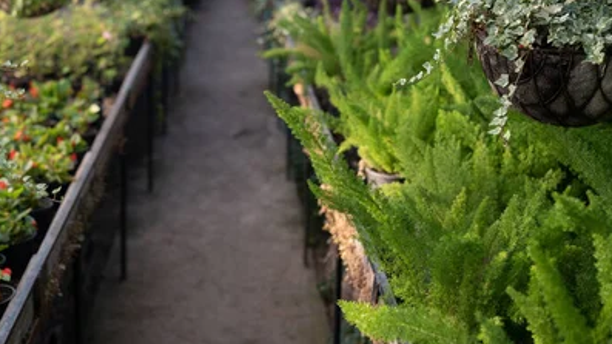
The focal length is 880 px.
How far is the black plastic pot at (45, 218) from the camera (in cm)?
322.1
